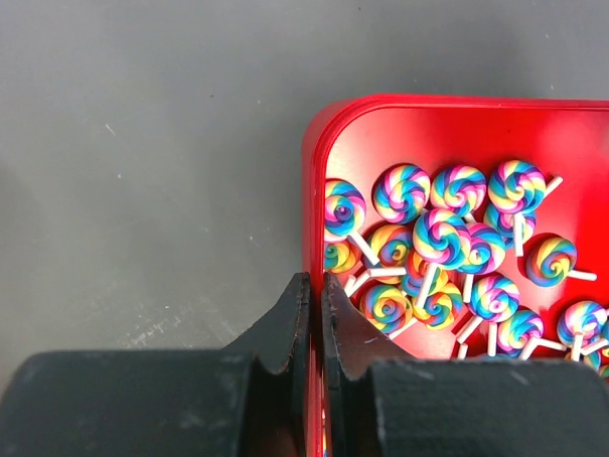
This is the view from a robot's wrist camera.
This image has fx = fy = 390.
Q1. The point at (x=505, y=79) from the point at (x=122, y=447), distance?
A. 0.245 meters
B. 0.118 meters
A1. A

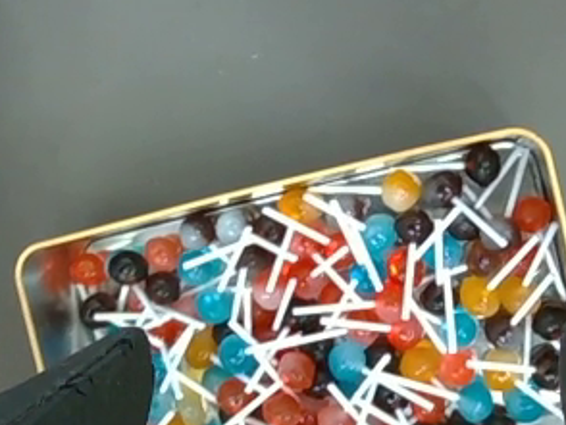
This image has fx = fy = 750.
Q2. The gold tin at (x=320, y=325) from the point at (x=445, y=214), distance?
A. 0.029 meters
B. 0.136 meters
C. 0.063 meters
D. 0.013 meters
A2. C

